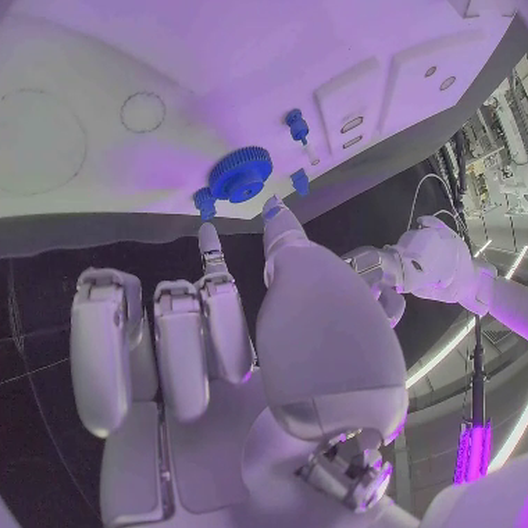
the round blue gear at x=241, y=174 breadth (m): 0.056
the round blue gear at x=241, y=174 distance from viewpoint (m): 0.149
